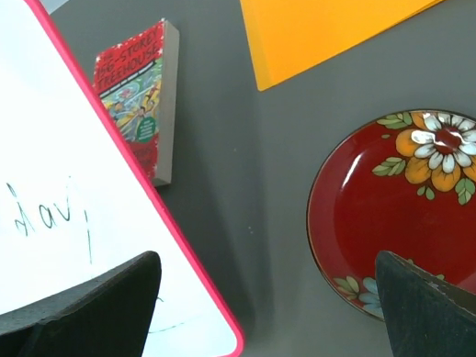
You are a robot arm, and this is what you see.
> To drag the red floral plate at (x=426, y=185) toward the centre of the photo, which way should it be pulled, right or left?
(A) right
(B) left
(B)
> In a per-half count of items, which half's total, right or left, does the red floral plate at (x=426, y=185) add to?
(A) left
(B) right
(B)
